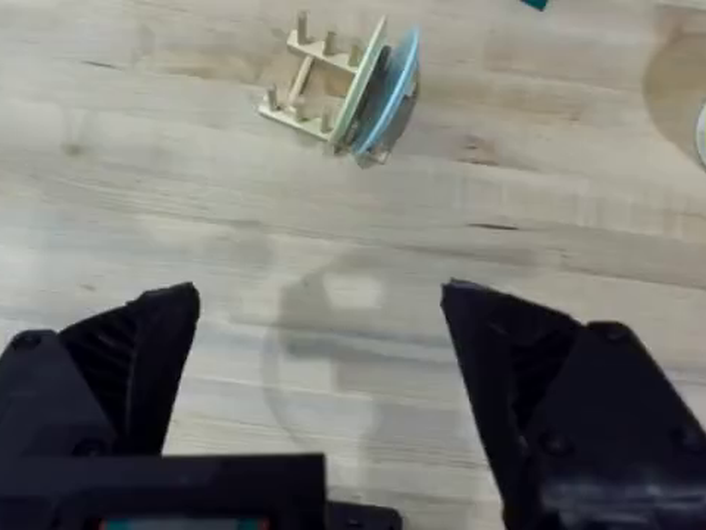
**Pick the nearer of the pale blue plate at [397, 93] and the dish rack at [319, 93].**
It's the pale blue plate.

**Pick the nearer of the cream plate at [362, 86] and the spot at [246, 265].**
It's the cream plate at [362, 86].

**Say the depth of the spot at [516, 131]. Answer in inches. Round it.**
21 in or so.

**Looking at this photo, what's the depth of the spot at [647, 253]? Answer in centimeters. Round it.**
That's 54 cm.

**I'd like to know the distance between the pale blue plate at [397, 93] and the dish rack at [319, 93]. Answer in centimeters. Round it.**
About 14 cm, straight-line.

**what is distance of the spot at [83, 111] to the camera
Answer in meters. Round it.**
That's 0.49 m.

